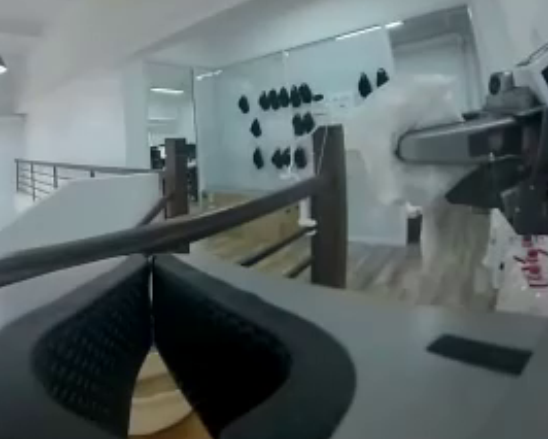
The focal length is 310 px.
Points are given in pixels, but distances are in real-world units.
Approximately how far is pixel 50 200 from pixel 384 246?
10.973 ft

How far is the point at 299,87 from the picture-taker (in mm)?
3741

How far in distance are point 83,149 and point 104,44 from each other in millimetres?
1598

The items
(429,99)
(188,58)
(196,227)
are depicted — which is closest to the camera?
(429,99)

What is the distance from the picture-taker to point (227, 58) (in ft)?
12.515

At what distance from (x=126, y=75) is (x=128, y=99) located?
0.300 metres

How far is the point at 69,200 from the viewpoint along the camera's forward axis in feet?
5.926

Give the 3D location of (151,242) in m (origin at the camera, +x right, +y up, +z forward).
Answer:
(-0.301, -0.070, 0.775)

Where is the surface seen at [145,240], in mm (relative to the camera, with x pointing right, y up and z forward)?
(-313, -65, 763)

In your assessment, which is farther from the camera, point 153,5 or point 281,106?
point 281,106

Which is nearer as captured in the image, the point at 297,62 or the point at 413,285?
the point at 413,285

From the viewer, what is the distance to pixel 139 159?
329.2 cm

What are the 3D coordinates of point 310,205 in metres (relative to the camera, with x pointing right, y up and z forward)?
(0.175, 0.068, 1.634)

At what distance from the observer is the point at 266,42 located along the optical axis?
3.425 meters

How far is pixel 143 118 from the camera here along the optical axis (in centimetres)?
325.7

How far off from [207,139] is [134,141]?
4.103ft

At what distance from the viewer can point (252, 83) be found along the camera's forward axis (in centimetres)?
400.6

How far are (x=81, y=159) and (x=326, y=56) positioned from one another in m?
3.505

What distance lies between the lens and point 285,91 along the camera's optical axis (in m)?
3.828

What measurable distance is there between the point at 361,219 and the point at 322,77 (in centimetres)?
168.7

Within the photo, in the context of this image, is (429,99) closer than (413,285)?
Yes

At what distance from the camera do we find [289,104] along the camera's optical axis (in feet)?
12.659

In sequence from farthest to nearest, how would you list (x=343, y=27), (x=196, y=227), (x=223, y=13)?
(x=343, y=27) > (x=223, y=13) > (x=196, y=227)
